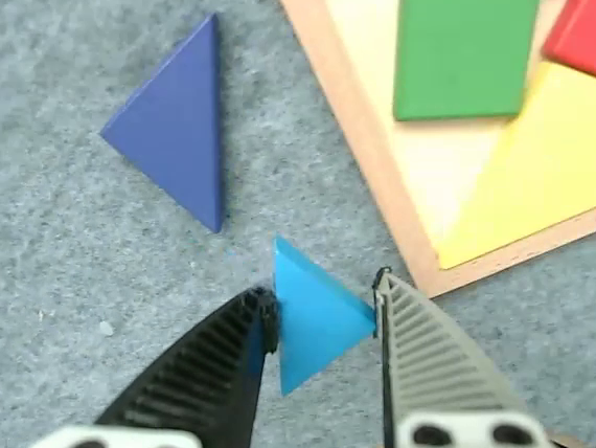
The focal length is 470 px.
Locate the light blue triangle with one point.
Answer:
(315, 327)

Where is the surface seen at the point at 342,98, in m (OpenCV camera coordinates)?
(0.013, -0.036, 0.134)

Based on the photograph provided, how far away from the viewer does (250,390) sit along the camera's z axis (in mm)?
104

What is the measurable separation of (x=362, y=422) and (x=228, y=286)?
0.088 m

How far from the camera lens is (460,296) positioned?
173 millimetres

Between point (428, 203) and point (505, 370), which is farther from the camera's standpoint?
point (505, 370)

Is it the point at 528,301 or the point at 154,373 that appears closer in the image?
the point at 154,373

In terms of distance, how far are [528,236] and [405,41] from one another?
7.4 cm

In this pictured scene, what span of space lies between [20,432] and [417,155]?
207 millimetres

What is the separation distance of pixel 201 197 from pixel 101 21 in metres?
0.056

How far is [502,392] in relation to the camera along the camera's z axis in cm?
8.2

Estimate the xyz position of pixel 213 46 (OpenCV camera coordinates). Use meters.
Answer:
(-0.023, -0.048, 0.129)

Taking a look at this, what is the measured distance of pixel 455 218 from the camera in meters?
0.157

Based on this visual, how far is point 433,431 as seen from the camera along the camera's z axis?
0.075 metres

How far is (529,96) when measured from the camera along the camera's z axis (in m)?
0.134

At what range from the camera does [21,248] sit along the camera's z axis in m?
0.169

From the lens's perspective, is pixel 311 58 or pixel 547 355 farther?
pixel 547 355

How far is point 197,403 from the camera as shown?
0.287ft
